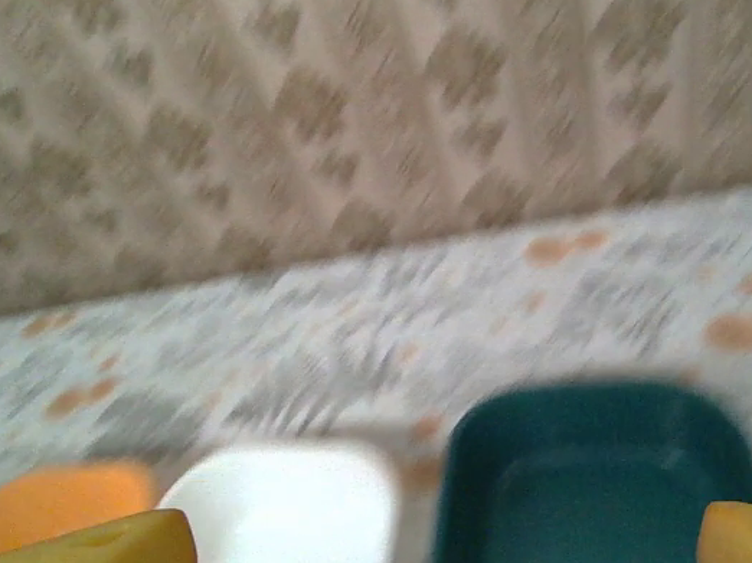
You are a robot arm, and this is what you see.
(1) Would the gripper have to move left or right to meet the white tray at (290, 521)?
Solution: left
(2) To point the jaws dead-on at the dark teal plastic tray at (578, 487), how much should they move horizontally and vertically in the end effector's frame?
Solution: right by 87 mm, then down by 172 mm
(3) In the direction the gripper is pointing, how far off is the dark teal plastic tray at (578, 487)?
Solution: around 205 mm
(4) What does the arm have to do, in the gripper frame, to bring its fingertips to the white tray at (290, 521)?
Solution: left by 104 mm, then down by 220 mm, then forward by 225 mm
